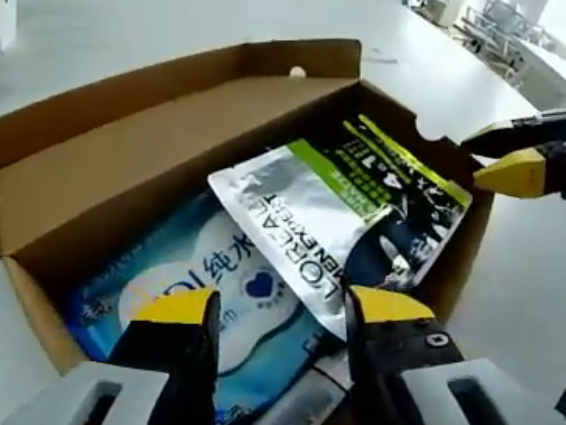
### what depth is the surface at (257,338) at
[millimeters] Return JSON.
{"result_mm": 166}

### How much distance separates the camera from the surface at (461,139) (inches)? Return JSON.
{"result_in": 16.8}

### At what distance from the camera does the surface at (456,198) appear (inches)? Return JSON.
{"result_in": 9.0}

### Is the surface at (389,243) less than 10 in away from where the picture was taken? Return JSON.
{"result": true}

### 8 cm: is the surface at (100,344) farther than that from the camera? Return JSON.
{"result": true}

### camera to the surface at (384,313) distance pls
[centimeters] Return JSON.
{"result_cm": 9.5}

